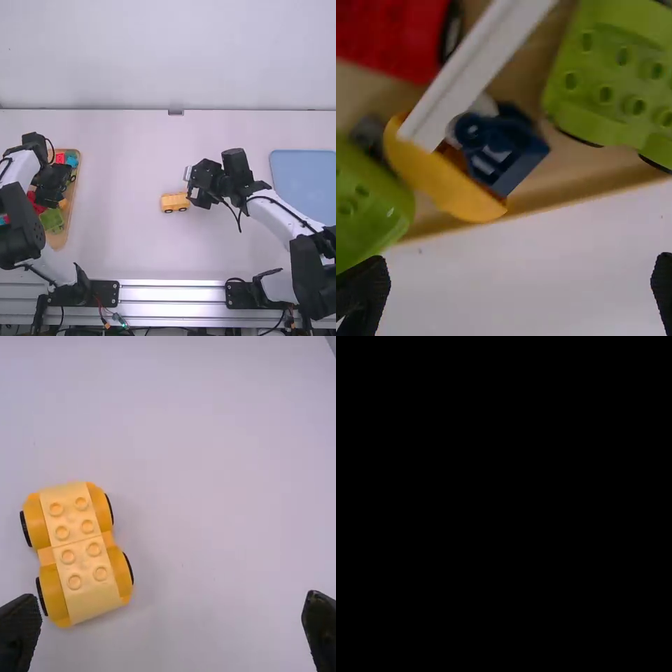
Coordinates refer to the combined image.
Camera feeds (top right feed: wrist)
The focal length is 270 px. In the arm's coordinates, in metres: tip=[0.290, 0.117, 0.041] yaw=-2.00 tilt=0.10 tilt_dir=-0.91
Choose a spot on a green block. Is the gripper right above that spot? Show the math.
Green block: at (340, 199)
Where the gripper would land: (516, 187)
Error right in the picture ~ -0.075 m
Error up in the picture ~ 0.015 m, ignoring height (the point only appears below the landing spot because of the viewpoint)
Picture right, in the arm's axes = (cos(yaw), sin(yaw)) = (cos(-2.00), sin(-2.00)) = (-0.416, -0.909)
Picture up, in the arm's axes = (-sin(yaw), cos(yaw)) = (0.909, -0.416)
Move = error right * picture right + error up * picture up = -0.075 * (-0.416, -0.909) + 0.015 * (0.909, -0.416) = (0.045, 0.062) m
Goal = tip + move = (0.290, 0.117) + (0.045, 0.062) = (0.335, 0.179) m
Length of the move = sqrt(0.045**2 + 0.062**2) = 0.077 m
Lined up (within 0.02 m)? 0.077 >= 0.02, so no
